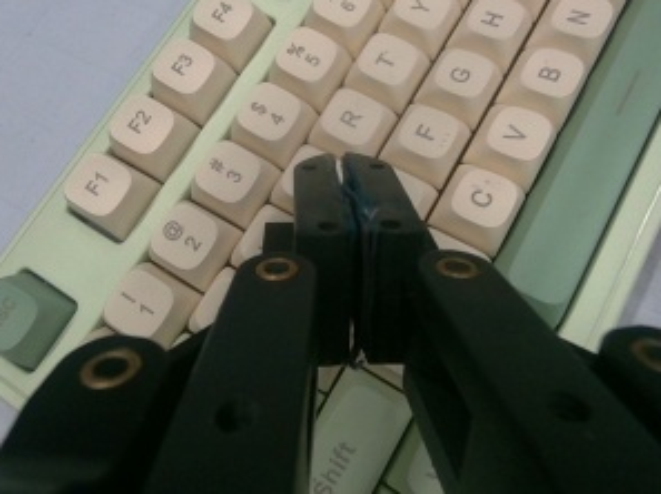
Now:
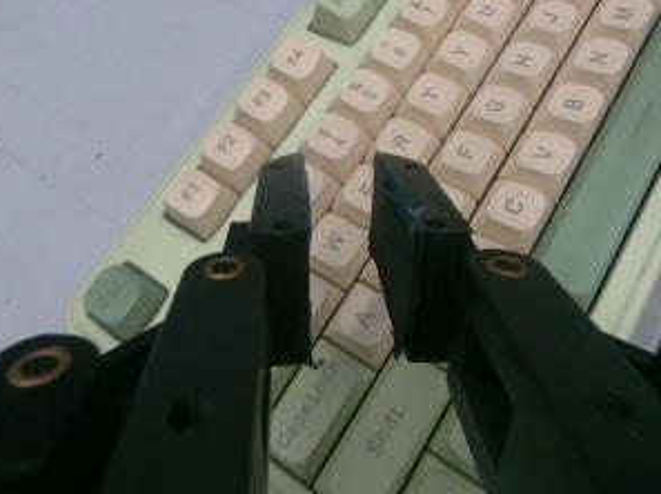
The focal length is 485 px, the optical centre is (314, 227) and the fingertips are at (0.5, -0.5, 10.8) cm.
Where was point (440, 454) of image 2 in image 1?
[395, 488]
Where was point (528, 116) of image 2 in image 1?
[497, 87]
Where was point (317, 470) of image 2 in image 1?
out of view
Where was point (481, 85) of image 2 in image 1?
[444, 49]
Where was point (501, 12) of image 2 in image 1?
out of view
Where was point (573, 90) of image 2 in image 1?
[549, 56]
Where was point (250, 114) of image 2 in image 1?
[168, 84]
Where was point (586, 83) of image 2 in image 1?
[564, 48]
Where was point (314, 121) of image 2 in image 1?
[248, 93]
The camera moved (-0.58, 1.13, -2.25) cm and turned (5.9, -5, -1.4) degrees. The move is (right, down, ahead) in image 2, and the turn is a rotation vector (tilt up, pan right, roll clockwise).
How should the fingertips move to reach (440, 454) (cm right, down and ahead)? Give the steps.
Same point in image 1: (395, 488)
Lens distortion: small
Corrected for the turn = (395, 488) rotated by (-5.9, 5, 1.4) degrees = (438, 565)
Parallax in y = 565 − 454 = 111 px
Pixels from centre = 565 − 227 = 338 px
Depth = (focal length × move down − pixels from centre × move ahead) ÷ parallax = (485 × 1.13 − 338 × (-2.25)) ÷ 111 = (548.05 − (-760.5)) ÷ 111 = 1308.55 ÷ 111 = 11.8 cm
Right of the camera = (x − centre x) × depth ÷ focal length = (440 − 314) × 11.8 ÷ 485 = 3.1 cm
Down from the camera = (y − centre y) × depth ÷ focal length = (454 − 227) × 11.8 ÷ 485 = 5.5 cm
Offset = (right, down, depth) − fingertips = (3.1, 5.5, 11.8) − (0.5, -0.5, 10.8) = (2.6, 6.0, 1.0) cm
Would the fingertips close on that exact spot? no
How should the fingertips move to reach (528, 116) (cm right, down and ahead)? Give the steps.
Same point in image 1: (497, 87)
Lens distortion: small
Corrected for the turn = (497, 87) rotated by (-5.9, 5, 1.4) degrees = (545, 141)
Parallax in y = 141 − 116 = 25 px
Pixels from centre = 141 − 227 = -86 px
Depth = (focal length × move down − pixels from centre × move ahead) ÷ parallax = (485 × 1.13 − (-86) × (-2.25)) ÷ 25 = (548.05 − 193.5) ÷ 25 = 354.55 ÷ 25 = 14.2 cm
Right of the camera = (x − centre x) × depth ÷ focal length = (528 − 314) × 14.2 ÷ 485 = 6.3 cm
Down from the camera = (y − centre y) × depth ÷ focal length = (116 − 227) × 14.2 ÷ 485 = -3.2 cm
Offset = (right, down, depth) − fingertips = (6.3, -3.2, 14.2) − (0.5, -0.5, 10.8) = (5.8, -2.7, 3.4) cm
Would the fingertips close on that exact spot? no
